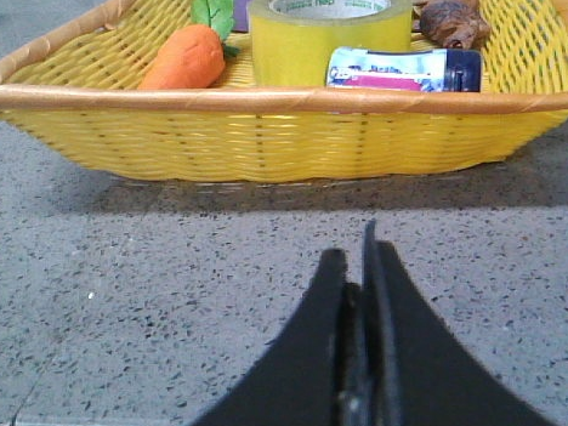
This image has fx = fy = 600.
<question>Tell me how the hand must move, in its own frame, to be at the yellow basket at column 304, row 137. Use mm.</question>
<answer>Left by 24 mm / down by 25 mm / forward by 148 mm.</answer>
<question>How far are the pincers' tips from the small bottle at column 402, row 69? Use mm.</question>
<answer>195 mm.</answer>
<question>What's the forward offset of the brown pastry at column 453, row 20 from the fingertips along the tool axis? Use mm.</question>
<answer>337 mm.</answer>
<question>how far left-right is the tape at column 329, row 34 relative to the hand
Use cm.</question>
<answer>Left by 1.6 cm.</answer>
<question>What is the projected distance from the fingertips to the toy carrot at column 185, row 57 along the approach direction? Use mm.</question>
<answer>271 mm.</answer>
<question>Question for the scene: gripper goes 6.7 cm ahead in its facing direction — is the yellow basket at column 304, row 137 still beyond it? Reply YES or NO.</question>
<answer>YES.</answer>
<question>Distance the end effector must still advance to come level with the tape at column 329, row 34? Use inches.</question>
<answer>10.0 in.</answer>
